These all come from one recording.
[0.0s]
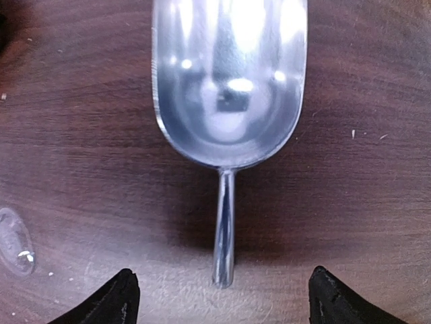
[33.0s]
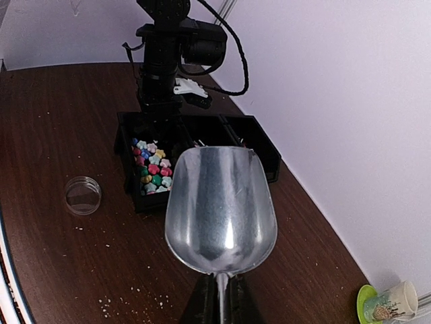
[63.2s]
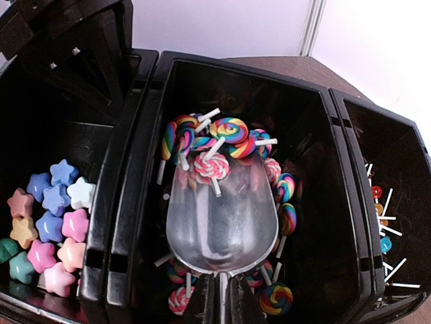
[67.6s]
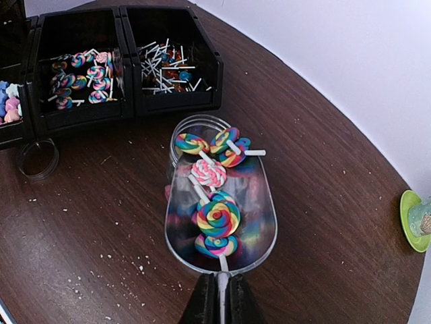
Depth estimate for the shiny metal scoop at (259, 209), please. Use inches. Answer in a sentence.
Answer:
From the look of it, the shiny metal scoop at (259, 209) is 5.1 in from the camera.
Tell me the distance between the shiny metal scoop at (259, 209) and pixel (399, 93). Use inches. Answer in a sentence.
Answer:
The shiny metal scoop at (259, 209) and pixel (399, 93) are 18.7 in apart.
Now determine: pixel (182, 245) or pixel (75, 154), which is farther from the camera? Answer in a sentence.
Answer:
Between pixel (182, 245) and pixel (75, 154), the more distant from the lens is pixel (75, 154).
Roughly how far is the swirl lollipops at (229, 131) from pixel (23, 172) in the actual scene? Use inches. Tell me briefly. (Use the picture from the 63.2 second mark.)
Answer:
Straight-line distance, the swirl lollipops at (229, 131) to pixel (23, 172): 6.7 in.
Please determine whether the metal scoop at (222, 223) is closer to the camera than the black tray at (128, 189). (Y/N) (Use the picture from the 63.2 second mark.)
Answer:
N
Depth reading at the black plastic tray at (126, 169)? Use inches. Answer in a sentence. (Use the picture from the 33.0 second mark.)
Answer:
From the lens, the black plastic tray at (126, 169) is about 15.0 in away.
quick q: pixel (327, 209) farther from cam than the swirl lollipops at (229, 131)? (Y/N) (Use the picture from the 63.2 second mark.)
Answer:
N
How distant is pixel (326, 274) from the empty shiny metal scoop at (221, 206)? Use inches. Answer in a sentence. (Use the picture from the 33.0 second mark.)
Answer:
Pixel (326, 274) lies at a distance from the empty shiny metal scoop at (221, 206) of about 20.2 in.
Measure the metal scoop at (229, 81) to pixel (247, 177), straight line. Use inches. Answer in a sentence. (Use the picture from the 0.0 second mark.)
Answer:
Going straight from the metal scoop at (229, 81) to pixel (247, 177) covers 2.0 in.
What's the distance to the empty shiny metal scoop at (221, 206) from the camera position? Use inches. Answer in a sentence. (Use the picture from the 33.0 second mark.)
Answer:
The distance from the camera to the empty shiny metal scoop at (221, 206) is 4.8 in.
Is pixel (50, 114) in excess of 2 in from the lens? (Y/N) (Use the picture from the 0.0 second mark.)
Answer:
Y
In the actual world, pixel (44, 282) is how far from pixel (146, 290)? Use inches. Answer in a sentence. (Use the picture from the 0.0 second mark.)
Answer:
A straight line from pixel (44, 282) to pixel (146, 290) would be 3.7 in long.
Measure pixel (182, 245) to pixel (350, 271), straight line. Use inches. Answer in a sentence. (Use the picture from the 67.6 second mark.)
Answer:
A straight line from pixel (182, 245) to pixel (350, 271) would be 13.0 in long.
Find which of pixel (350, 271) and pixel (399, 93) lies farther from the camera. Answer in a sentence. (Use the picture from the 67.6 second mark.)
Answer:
Of pixel (350, 271) and pixel (399, 93), the one sitting further away is pixel (399, 93).
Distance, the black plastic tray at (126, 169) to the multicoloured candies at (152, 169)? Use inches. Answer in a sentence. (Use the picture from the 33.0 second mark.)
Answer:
The straight-line distance between the black plastic tray at (126, 169) and the multicoloured candies at (152, 169) is 2.3 in.
